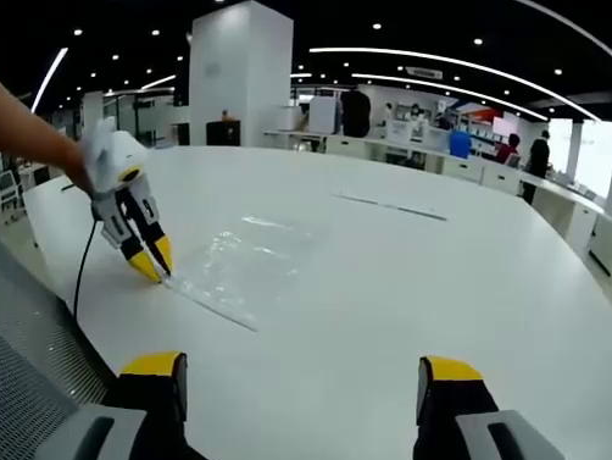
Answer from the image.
Point [341, 120] farther than point [274, 413] by? Use a full sentence.
Answer: The depth gap between point [274, 413] and the farther point [341, 120] is 2383 millimetres.
Point [222, 287] farther than point [363, 376] by? Use a full sentence.
Answer: The depth gap between point [363, 376] and the farther point [222, 287] is 103 millimetres.
Point [298, 86] farther than point [307, 120] by? Use a full sentence.
Answer: The depth gap between point [307, 120] and the farther point [298, 86] is 2259 millimetres.
What's the distance to point [139, 255] from the camera position? Use a full sentence.
Answer: The depth of point [139, 255] is 267 millimetres.
I'm wondering how far point [274, 413] is from point [139, 255]. Use a full sentence.
Answer: Between point [139, 255] and point [274, 413], the distance is 237 millimetres.
